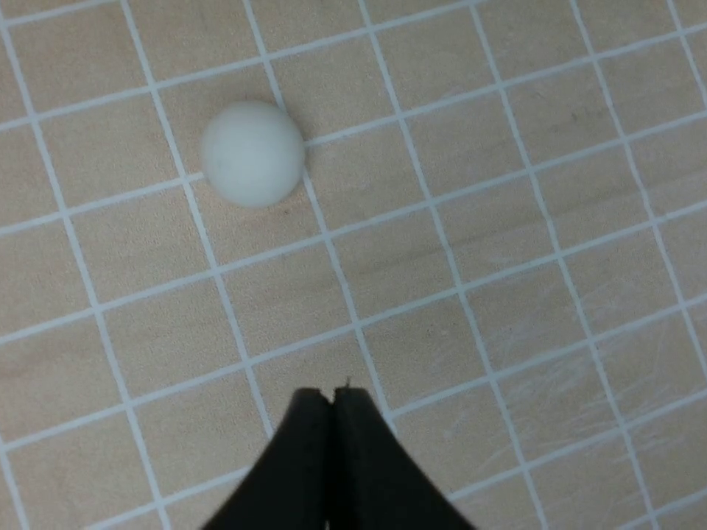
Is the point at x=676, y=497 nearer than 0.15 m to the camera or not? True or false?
false
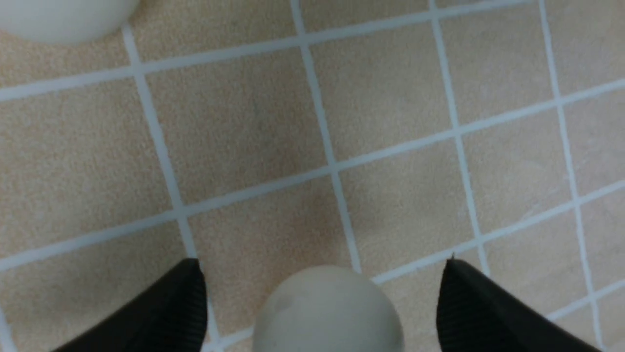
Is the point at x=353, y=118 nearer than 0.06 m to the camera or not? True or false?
false
